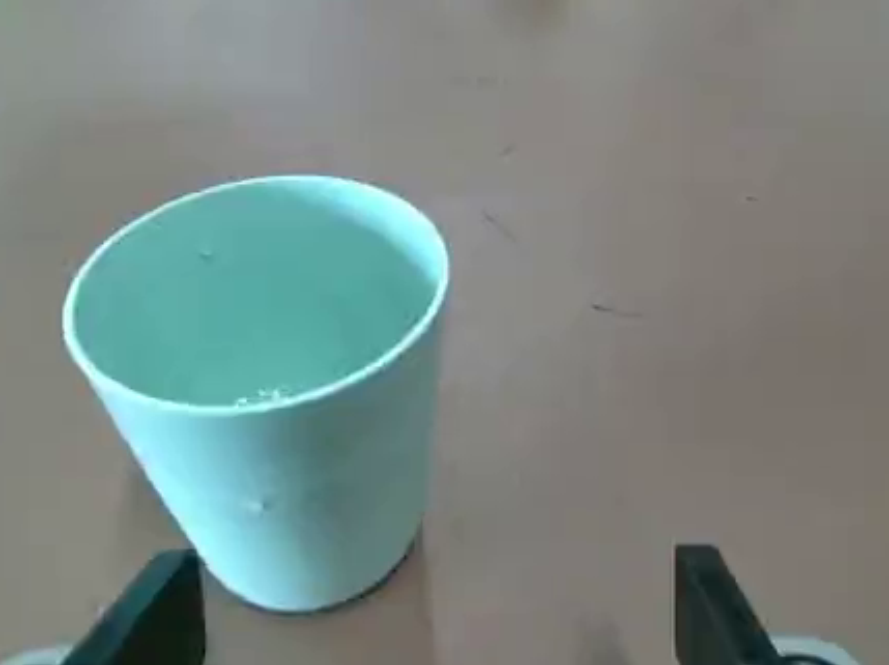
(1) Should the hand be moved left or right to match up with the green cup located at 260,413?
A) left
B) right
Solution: A) left
